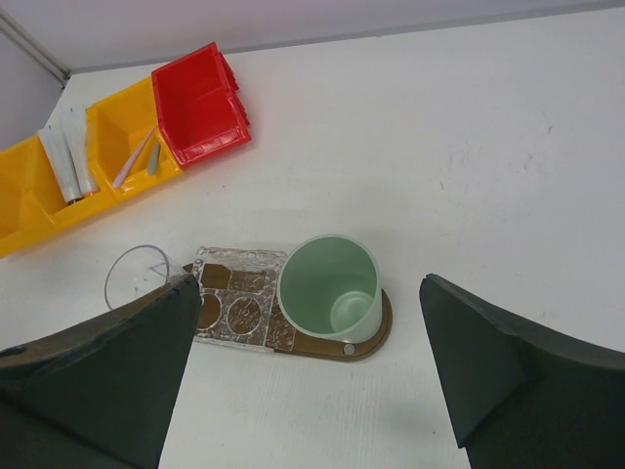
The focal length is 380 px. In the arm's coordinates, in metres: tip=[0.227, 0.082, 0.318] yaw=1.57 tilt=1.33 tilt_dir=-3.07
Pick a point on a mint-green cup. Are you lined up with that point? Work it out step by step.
Mint-green cup: at (328, 280)
Where the gripper would land if lowered straight down: (389, 365)
Gap right in the image ≈ -0.047 m
Gap up in the image ≈ 0.076 m
Image right, in the arm's axes = (cos(yaw), sin(yaw)) = (cos(1.57), sin(1.57)) = (0.001, 1.000)
Image up, in the arm's axes = (-sin(yaw), cos(yaw)) = (-1.000, 0.001)
Move = gap right · image right + gap up · image up = -0.047 · (0.001, 1.000) + 0.076 · (-1.000, 0.001) = (-0.076, -0.047) m
Goal = tip + move = (0.227, 0.082) + (-0.076, -0.047) = (0.151, 0.035) m
Length of the move = √((-0.076)² + (-0.047)²) = 0.089 m
Lined up (within 0.02 m)? 0.089 ≥ 0.02, so no
